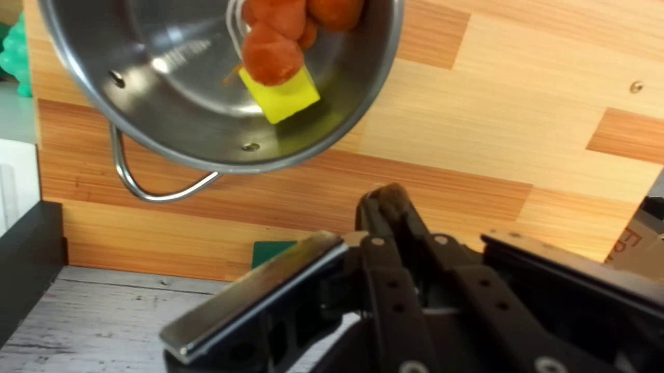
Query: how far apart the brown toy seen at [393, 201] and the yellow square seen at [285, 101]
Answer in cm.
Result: 8.0 centimeters
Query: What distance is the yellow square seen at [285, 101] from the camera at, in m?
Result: Depth: 0.199 meters.
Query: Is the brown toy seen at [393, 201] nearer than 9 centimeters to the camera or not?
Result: No.
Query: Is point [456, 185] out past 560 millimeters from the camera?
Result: No.
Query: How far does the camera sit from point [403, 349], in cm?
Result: It's about 7.6 centimeters away.
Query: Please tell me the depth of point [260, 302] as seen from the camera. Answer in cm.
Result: Looks like 8.9 centimeters.
